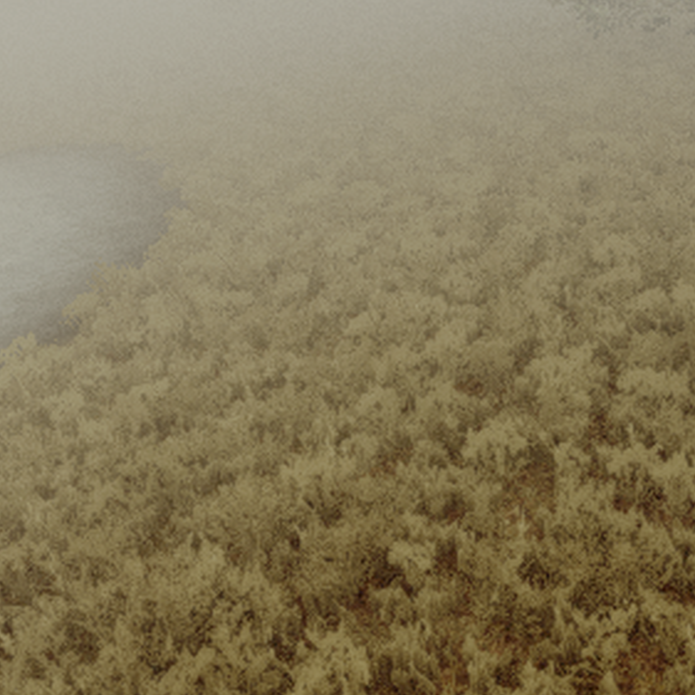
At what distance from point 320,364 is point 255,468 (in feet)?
4.85

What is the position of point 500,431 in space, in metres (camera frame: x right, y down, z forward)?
(1.37, 0.70, 7.09)

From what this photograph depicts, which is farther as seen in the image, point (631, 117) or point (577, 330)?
point (631, 117)

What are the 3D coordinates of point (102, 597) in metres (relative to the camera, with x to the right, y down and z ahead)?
(-1.78, 1.78, 6.41)

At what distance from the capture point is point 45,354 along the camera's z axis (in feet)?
32.9

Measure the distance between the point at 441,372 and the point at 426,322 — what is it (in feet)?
4.38

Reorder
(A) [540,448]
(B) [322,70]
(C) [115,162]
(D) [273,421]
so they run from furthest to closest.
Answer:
(B) [322,70] > (C) [115,162] > (D) [273,421] > (A) [540,448]

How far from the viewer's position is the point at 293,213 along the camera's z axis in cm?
1396

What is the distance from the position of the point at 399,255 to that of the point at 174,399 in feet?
13.7

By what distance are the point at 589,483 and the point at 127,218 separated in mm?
12485

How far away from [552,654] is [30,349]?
7.66 m

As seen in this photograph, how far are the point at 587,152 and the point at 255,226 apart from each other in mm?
6553

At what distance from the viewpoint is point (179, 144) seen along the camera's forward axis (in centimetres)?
2020

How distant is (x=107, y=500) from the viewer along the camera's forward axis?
800 centimetres

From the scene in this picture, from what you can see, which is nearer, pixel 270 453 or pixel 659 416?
pixel 659 416

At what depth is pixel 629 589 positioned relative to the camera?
19.2 ft

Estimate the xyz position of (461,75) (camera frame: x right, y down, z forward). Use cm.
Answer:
(334, -801, 2205)

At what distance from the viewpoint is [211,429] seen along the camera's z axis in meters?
8.43

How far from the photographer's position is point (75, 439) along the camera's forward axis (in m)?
9.18

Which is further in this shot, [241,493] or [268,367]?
[268,367]

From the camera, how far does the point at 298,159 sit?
17288mm

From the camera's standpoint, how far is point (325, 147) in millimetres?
17849

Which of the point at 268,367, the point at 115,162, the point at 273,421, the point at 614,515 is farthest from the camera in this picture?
the point at 115,162
